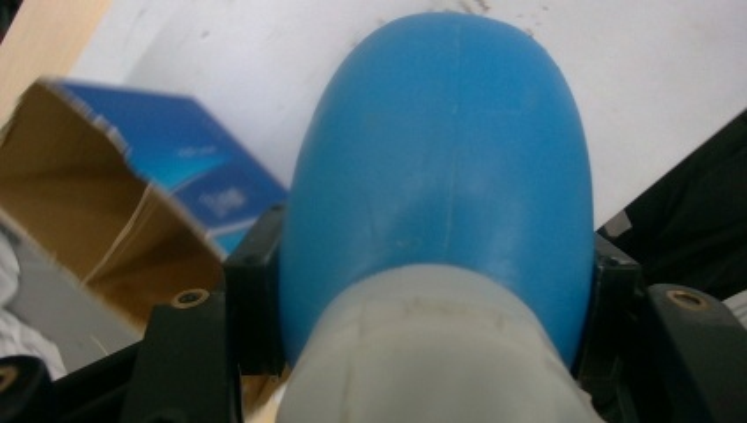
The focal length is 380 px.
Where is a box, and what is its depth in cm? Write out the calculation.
Pixel: (117, 205)
Opposite edges: (60, 263), (191, 101)
Apparent size = sqrt((191 - 60)**2 + (263 - 101)**2) = 208 px
Physical size ~ 18.0 cm
Depth = focal length * physical size / apparent size = 380 * 18.0 / 208 = 32.9 cm
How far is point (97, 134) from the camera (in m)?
0.311
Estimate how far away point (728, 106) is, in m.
0.333
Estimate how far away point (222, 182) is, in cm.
30.9
